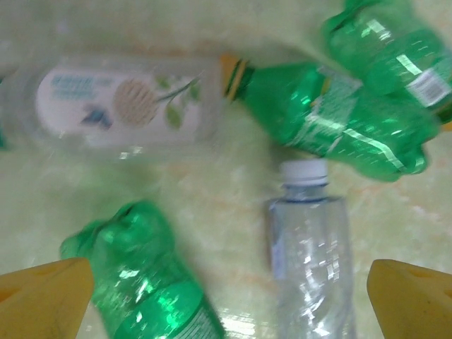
Working up from the photo's lower edge, would the green bottle at pixel column 148, row 296 be met sooner than the white cap at pixel column 300, row 172? Return JSON. Answer: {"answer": "yes"}
To tow the green label at pixel column 319, row 134 further from the centre of the photo, which side of it should the rope be tied to, right or left? Return JSON. Answer: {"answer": "right"}
From the camera's view, which side of the white cap at pixel column 300, row 172 faces away from the green bottle at pixel column 148, row 296, left or right, so a sideways reach there won't hit the green bottle at pixel column 148, row 296? Return JSON. Answer: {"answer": "right"}
Suppose the frame gets spun around a half turn. Would the green label at pixel column 319, row 134 then be to the right or left of the green bottle at pixel column 148, row 296? Return JSON. Answer: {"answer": "left"}
If you crop this photo from the bottom edge upward, is the white cap at pixel column 300, row 172 the last of the two to be cut away, compared with the green bottle at pixel column 148, row 296? Return JSON. Answer: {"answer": "yes"}
